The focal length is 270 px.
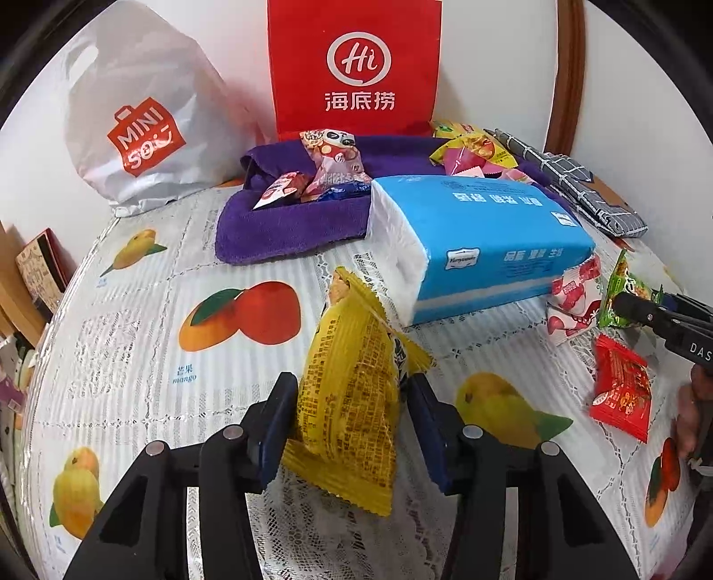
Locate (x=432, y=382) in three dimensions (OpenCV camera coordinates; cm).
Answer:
(4.1, 3.7, 13.3)

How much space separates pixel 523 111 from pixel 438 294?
65.8 cm

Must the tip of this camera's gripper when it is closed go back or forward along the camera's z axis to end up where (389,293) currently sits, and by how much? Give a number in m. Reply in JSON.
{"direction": "forward", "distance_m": 0.042}

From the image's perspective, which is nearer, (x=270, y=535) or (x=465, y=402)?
(x=270, y=535)

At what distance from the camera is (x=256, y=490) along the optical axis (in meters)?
0.06

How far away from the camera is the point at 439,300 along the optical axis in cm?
14.0

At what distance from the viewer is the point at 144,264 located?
19.9cm

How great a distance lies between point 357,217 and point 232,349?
12.3 cm

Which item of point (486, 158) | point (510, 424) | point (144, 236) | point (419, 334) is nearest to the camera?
point (510, 424)

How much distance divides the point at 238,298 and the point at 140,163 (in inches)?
10.09

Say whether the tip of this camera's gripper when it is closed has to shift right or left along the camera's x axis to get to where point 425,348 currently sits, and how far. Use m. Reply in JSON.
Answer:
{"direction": "right", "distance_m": 0.041}

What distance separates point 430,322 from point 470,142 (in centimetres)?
25.8

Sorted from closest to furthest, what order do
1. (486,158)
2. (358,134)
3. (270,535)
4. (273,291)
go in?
1. (270,535)
2. (273,291)
3. (486,158)
4. (358,134)

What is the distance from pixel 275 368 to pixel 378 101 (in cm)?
35.4

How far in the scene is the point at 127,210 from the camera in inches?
10.45

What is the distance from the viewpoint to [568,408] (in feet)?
0.38

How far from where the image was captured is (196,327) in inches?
6.08

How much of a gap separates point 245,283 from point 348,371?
0.396ft

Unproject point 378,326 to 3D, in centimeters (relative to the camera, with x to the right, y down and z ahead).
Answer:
(1.0, 0.6, 10.7)

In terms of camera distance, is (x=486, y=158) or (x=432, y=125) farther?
(x=432, y=125)

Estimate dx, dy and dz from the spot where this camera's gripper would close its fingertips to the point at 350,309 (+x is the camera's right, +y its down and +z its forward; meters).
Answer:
(0.000, -0.035, -0.026)

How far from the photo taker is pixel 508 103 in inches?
16.14

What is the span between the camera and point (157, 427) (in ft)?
0.36

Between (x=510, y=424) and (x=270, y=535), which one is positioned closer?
(x=270, y=535)

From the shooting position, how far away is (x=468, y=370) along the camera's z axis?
136 mm

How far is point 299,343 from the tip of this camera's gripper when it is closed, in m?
0.04

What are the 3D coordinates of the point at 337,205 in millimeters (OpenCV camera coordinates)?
(-10, -72, 181)
